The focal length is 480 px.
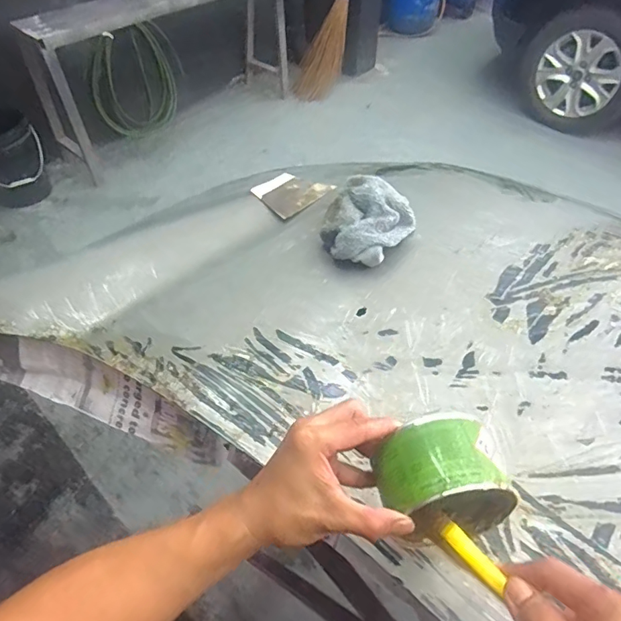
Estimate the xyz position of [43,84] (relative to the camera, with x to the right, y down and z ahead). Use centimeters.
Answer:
(-112.4, -95.4, 202.3)

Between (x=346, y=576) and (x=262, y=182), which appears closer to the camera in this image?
(x=346, y=576)

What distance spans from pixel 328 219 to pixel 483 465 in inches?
17.43

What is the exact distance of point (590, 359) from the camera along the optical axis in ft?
1.908

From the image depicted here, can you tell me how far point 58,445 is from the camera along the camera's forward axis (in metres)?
1.504

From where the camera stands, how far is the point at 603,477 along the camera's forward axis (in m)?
0.488

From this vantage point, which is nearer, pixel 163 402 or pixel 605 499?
pixel 605 499

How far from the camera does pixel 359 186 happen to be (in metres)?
0.711

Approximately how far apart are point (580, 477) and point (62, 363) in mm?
647

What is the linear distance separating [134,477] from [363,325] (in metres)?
1.135

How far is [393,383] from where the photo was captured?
0.566 metres

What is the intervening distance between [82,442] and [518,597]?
5.000 feet

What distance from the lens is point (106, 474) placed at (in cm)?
146.1

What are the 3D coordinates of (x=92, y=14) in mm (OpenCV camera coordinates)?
(-921, -1249, 2024)

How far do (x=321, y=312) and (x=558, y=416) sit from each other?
30.6 centimetres

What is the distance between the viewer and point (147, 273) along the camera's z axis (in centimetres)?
70.9

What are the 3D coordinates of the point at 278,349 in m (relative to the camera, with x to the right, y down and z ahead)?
(-0.040, 0.050, 0.608)

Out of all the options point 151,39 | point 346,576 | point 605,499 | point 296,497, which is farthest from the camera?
point 151,39

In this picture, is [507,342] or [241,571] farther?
[241,571]

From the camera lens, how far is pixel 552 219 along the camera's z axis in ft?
2.543

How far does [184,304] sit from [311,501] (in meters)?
0.394

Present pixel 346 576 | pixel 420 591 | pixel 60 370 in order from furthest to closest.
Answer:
pixel 346 576 → pixel 60 370 → pixel 420 591

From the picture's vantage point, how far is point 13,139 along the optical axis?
6.635 ft
